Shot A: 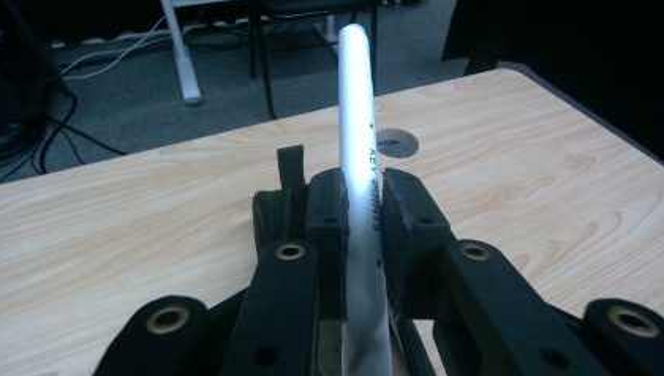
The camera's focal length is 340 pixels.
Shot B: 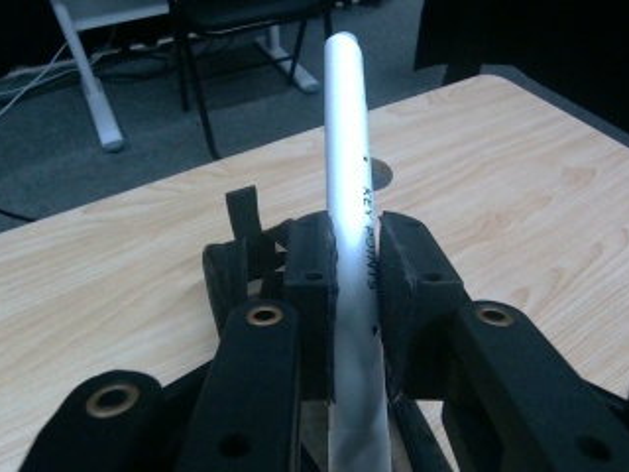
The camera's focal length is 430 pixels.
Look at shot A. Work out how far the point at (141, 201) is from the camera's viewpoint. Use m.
Somewhere near 0.307 m.
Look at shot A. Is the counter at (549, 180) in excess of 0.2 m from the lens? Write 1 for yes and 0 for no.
1
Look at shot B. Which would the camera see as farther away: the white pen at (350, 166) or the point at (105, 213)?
the point at (105, 213)
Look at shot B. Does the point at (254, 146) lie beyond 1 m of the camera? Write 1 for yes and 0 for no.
1
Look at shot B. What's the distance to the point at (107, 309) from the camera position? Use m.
It's 0.293 m away.
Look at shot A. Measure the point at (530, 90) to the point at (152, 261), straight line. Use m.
The distance is about 0.480 m.
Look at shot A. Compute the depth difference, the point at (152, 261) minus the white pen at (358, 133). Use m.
The point at (152, 261) sits 0.155 m further back.
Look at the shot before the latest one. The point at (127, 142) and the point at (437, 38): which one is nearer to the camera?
Pretty sure it's the point at (127, 142).
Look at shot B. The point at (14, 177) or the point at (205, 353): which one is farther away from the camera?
The point at (14, 177), it's more distant.
